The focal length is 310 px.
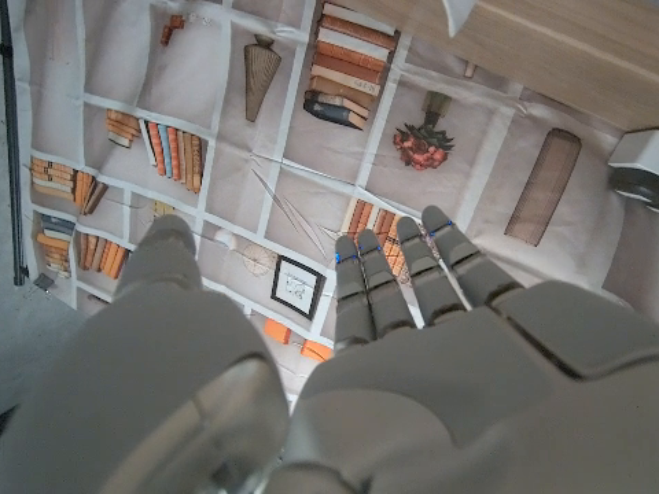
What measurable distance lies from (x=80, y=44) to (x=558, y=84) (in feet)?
2.994

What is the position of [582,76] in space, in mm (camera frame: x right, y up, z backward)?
(295, 183, -334)

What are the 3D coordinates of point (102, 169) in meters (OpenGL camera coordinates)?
(-0.517, 0.162, -0.758)

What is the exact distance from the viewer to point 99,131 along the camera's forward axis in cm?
74.4

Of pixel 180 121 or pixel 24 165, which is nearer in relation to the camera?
pixel 180 121

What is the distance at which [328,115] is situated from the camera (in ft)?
1.771

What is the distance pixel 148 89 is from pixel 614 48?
0.748 meters

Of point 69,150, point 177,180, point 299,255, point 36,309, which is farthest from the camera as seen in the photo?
point 36,309

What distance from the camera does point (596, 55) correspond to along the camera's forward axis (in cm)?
28.4

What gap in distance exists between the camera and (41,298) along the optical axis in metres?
1.175

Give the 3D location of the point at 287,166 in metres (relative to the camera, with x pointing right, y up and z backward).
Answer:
(-0.076, 0.138, -0.589)

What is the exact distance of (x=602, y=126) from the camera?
42.0 cm

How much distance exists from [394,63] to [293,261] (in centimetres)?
37.0

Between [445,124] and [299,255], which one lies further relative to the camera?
[299,255]

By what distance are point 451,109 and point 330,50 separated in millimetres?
220

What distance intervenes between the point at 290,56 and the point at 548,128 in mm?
433

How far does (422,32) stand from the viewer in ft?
1.456

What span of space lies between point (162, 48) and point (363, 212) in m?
0.483

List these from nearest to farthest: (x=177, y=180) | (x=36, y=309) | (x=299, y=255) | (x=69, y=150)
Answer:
(x=299, y=255), (x=177, y=180), (x=69, y=150), (x=36, y=309)

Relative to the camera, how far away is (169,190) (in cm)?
70.7

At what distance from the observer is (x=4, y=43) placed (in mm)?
767

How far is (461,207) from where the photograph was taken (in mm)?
480

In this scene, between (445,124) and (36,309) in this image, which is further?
(36,309)
